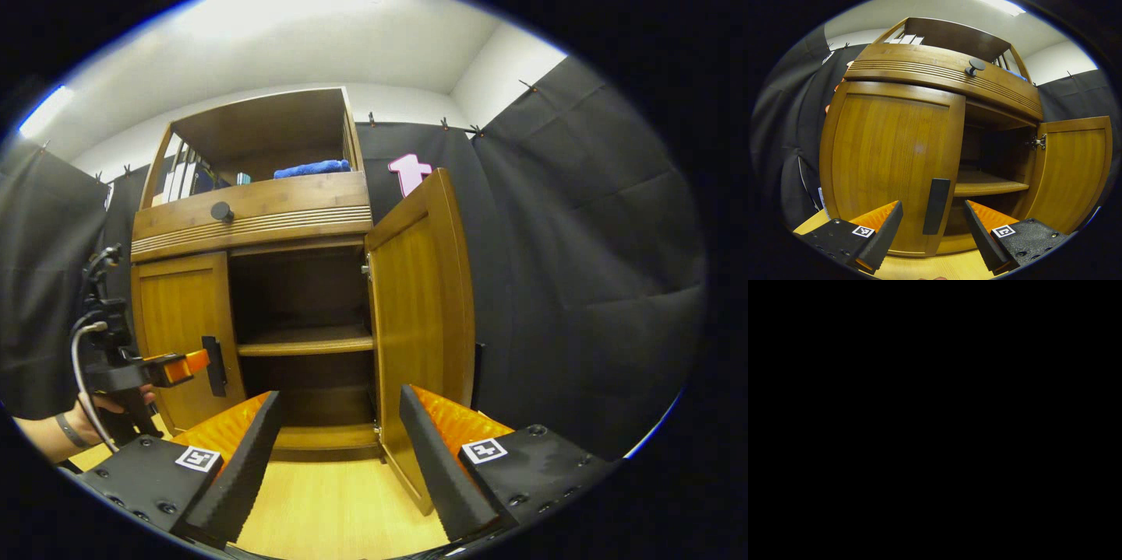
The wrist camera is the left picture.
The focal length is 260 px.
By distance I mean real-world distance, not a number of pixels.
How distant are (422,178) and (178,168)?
0.983 metres

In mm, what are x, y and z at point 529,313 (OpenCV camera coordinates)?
(688, 153, 928)

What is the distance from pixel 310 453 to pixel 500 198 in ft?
4.446

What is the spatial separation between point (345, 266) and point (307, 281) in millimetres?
151

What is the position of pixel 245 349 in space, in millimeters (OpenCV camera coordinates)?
(-270, 169, 464)

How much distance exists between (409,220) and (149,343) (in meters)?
0.621

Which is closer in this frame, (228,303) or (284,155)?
(228,303)

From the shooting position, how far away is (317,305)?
83.9 cm

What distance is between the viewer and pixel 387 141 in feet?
3.489

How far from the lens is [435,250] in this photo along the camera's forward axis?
0.222m

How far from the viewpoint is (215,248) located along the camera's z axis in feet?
1.440

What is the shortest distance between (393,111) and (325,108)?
2.271 feet

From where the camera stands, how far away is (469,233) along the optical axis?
1.047m

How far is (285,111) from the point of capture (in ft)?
2.086

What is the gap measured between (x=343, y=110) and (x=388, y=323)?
80.8 centimetres

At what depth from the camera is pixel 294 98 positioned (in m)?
0.574

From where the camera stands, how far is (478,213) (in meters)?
1.059

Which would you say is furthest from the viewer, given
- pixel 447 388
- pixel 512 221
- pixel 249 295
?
pixel 512 221

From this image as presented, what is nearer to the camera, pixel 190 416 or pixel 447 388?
pixel 447 388

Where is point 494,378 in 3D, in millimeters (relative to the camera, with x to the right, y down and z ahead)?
(571, 492, 974)

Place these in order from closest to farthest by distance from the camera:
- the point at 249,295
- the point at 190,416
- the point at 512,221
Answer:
the point at 190,416, the point at 249,295, the point at 512,221

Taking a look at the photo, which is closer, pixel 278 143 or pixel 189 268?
pixel 189 268

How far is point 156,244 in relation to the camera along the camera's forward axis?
407mm
